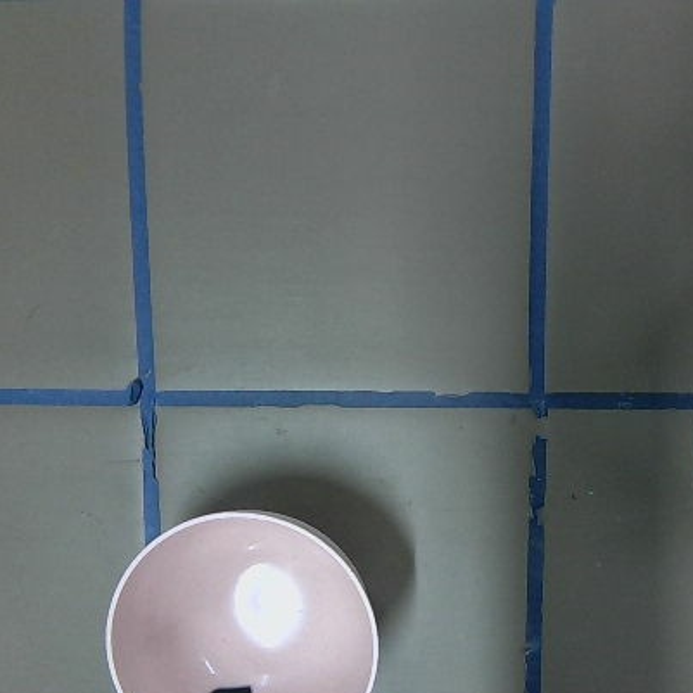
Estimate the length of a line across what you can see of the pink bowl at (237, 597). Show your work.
Physical size ≈ 14.9 cm
Opposite edges: (111, 608), (376, 666)
Apparent size = √((376 - 111)² + (666 - 608)²) = 271 px
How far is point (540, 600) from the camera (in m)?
0.50
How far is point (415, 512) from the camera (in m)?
0.50
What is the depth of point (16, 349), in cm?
49.1
